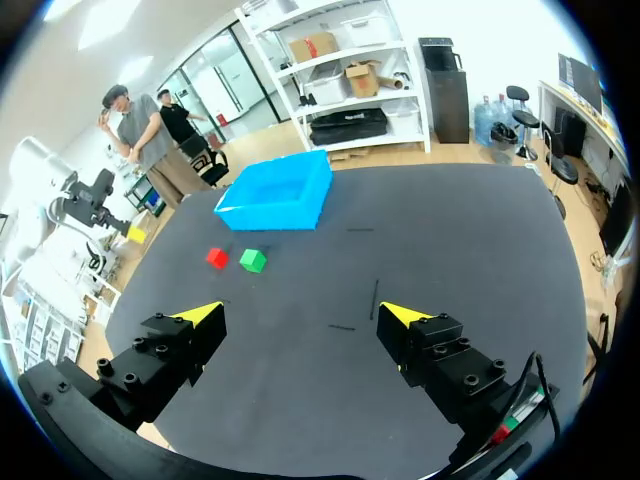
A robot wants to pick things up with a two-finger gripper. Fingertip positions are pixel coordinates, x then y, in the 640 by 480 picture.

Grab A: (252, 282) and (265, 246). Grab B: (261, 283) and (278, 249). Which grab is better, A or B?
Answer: A

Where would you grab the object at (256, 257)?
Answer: [[243, 273], [268, 253]]

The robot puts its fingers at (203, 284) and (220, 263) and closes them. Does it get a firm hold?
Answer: No

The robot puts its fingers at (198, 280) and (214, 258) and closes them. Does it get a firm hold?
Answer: No

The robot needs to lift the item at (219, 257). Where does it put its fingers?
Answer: [[211, 270], [228, 250]]

